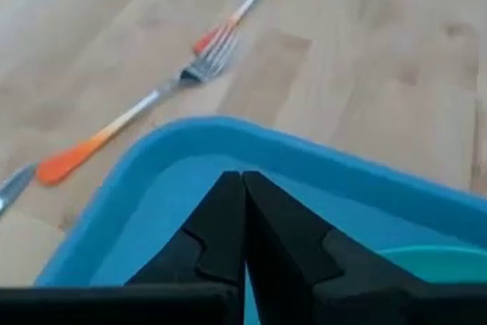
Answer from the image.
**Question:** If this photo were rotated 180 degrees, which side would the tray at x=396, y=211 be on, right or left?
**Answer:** left

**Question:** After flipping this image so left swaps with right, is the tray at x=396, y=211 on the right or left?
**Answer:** left

